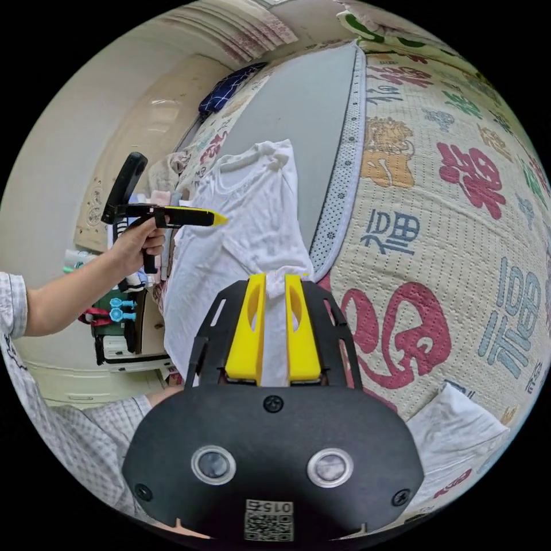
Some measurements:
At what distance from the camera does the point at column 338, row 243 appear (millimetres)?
235 millimetres
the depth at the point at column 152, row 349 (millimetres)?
1064 millimetres
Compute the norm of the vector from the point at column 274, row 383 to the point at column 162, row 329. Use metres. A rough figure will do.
1.22 metres
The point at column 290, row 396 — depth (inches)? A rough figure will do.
2 inches
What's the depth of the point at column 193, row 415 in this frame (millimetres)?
38 millimetres
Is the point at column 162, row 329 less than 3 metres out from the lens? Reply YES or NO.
YES
